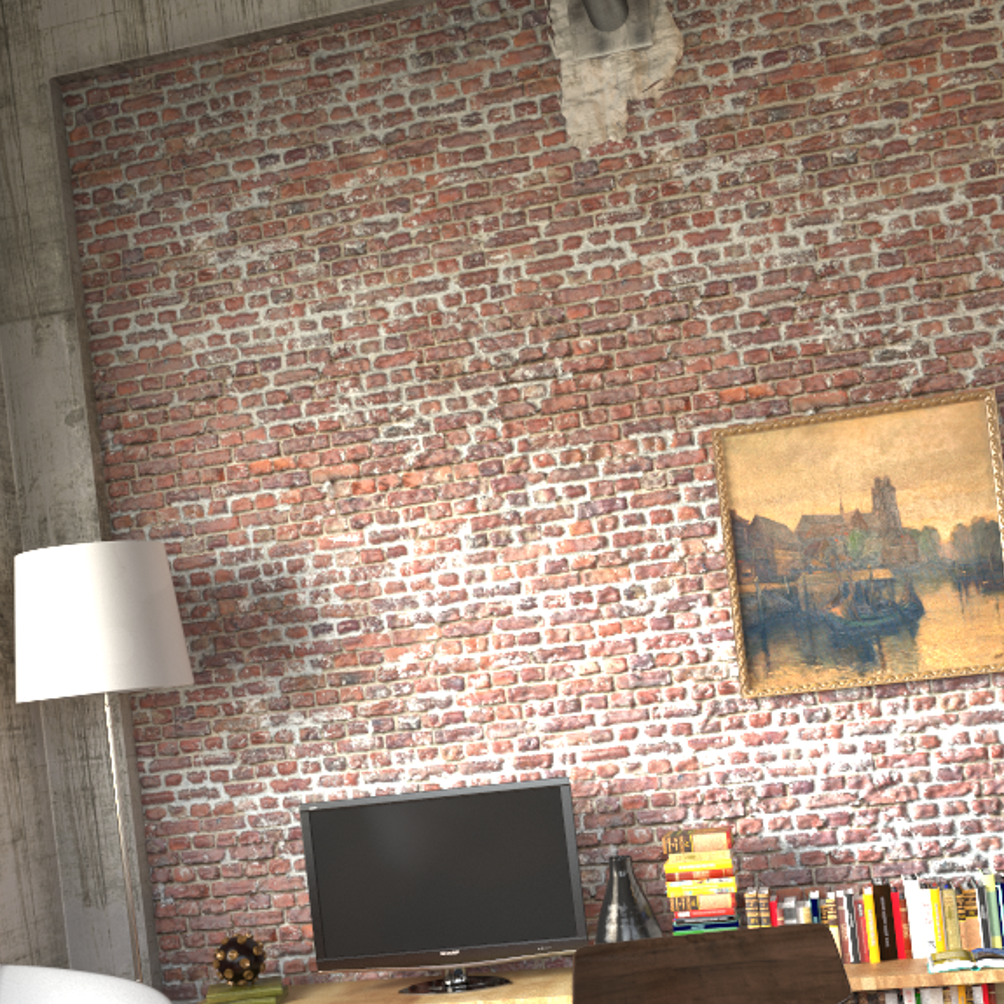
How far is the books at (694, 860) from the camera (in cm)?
596.5
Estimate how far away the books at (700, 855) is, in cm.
597.4
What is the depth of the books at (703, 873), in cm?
596.9
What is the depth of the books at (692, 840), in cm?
598.1
